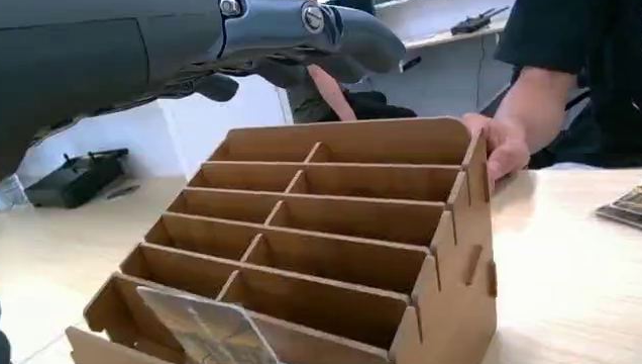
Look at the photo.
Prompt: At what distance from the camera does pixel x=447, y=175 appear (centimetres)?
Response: 22.1 centimetres.

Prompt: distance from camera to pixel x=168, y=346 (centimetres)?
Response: 26.8 centimetres from the camera.

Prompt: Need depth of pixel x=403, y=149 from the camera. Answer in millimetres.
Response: 255 millimetres from the camera.

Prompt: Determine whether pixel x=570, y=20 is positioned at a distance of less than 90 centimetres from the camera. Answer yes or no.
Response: yes

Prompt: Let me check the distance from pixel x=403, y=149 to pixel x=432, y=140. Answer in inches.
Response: I get 0.7 inches.

